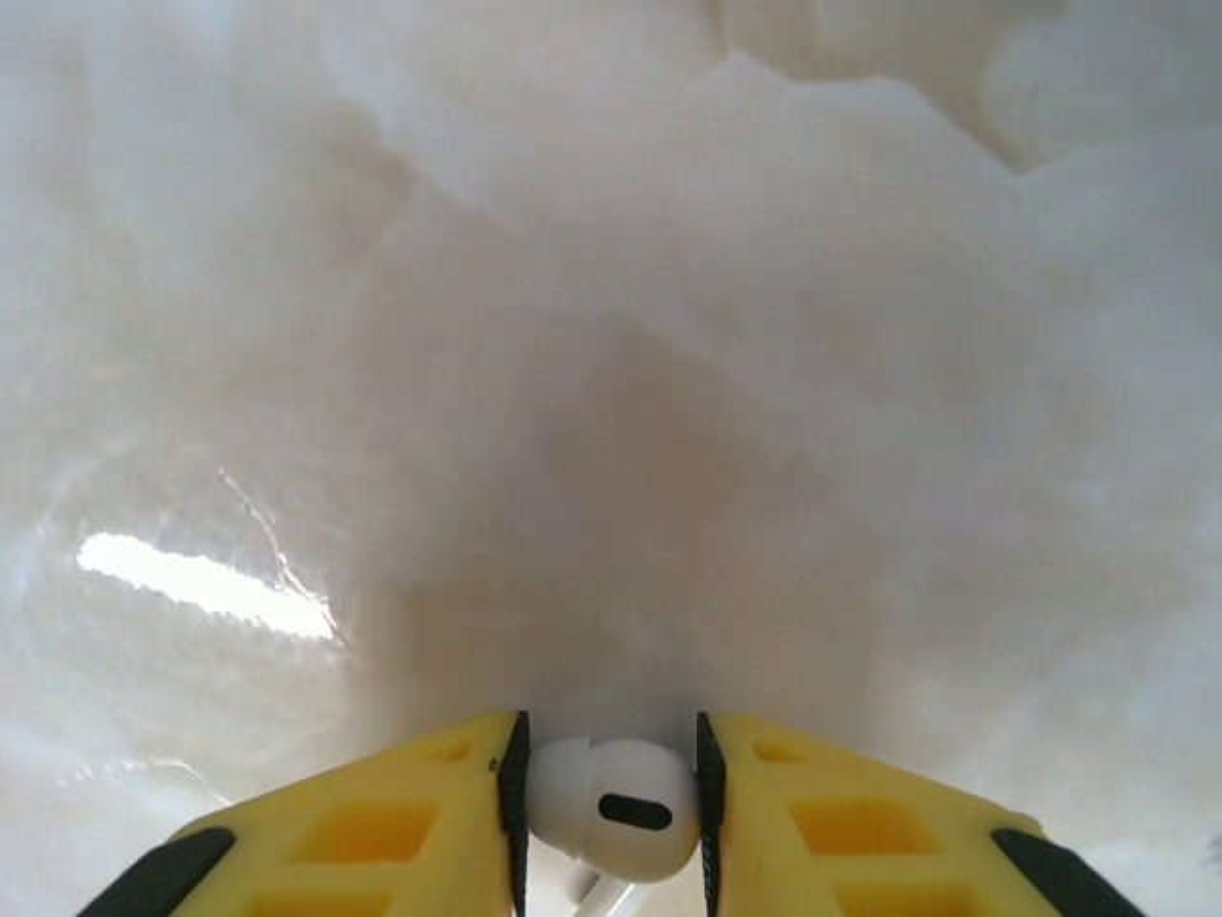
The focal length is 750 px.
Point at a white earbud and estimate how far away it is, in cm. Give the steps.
Location: (613, 803)
Opposite edges: (527, 810), (697, 810)
Apparent size = 697 − 527 = 170 px
Physical size ≈ 1.9 cm
Distance = focal length × physical size / apparent size = 750 × 1.9 / 170 = 8.4 cm
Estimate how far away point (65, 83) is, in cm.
7.0
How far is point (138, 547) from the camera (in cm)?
8.2
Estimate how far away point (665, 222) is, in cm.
7.8
